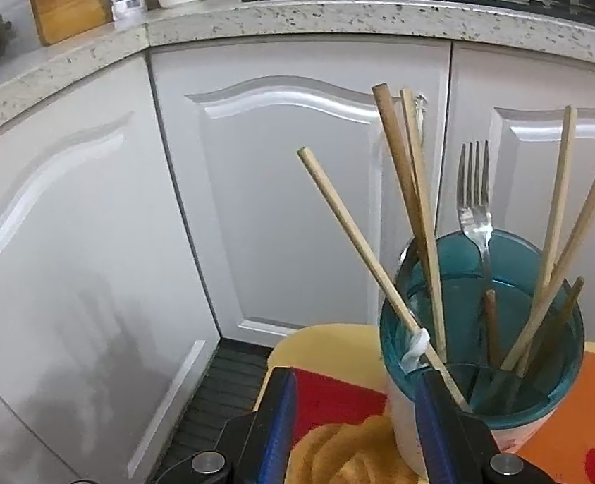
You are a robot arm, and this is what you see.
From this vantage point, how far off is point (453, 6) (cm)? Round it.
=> 44 centimeters.
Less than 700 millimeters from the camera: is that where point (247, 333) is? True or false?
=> False.
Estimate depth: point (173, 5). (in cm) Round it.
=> 76 centimeters.
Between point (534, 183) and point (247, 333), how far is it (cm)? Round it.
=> 67 centimeters.
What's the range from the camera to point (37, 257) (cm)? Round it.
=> 48 centimeters.
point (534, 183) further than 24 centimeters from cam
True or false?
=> True.
